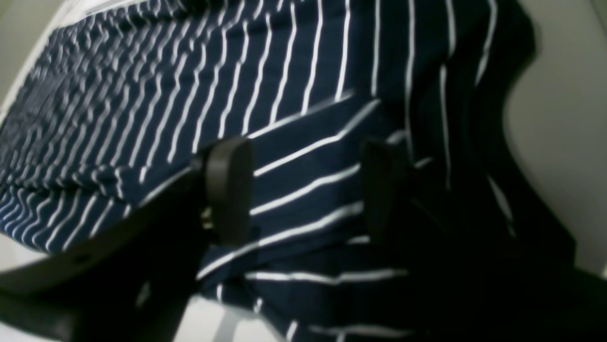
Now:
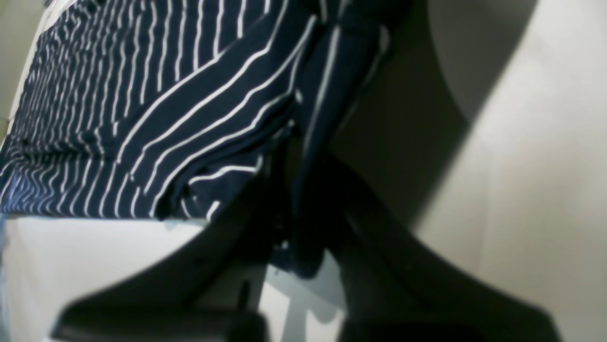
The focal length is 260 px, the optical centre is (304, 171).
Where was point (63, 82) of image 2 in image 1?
[75, 95]
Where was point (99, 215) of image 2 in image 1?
hidden
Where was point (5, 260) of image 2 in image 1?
out of view
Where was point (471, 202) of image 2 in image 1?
out of view
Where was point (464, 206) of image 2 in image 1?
out of view
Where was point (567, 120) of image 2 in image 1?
out of view
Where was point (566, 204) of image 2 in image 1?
out of view
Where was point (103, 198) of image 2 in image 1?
hidden
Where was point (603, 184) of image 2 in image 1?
out of view
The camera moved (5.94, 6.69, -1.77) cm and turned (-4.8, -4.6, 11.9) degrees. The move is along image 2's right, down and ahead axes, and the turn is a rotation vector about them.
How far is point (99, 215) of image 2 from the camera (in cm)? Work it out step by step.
Same point in image 1: hidden, so can't triangulate
Estimated depth ≈ 26.4 cm
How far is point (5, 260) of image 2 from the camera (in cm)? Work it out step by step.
Same point in image 1: out of view, so can't triangulate
Estimated depth ≈ 38.2 cm
